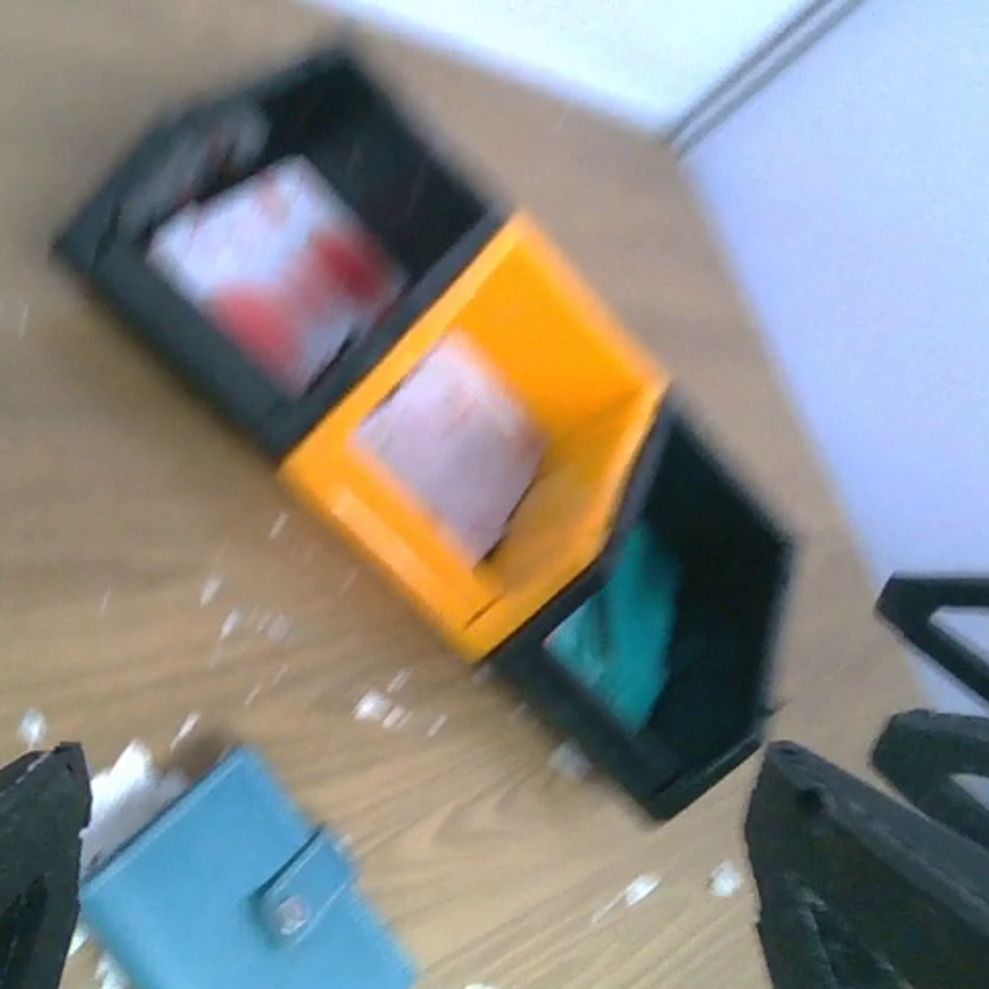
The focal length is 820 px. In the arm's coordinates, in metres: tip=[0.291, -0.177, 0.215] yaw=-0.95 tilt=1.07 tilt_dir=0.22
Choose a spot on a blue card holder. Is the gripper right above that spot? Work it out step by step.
Blue card holder: at (231, 896)
Where the gripper would land: (16, 888)
Gap right in the image ~ 0.062 m
Gap up in the image ~ -0.001 m
Image right, in the arm's axes = (cos(yaw), sin(yaw)) = (cos(-0.95), sin(-0.95)) = (0.582, -0.813)
Image up, in the arm's axes = (-sin(yaw), cos(yaw)) = (0.813, 0.582)
Move = gap right * image right + gap up * image up = 0.062 * (0.582, -0.813) + (-0.001) * (0.813, 0.582) = (0.035, -0.051) m
New position = tip + move = (0.291, -0.177) + (0.035, -0.051) = (0.326, -0.228) m
Length of the move = sqrt(0.035**2 + (-0.051)**2) = 0.062 m
Lined up (within 0.02 m)? 0.062 >= 0.02, so no
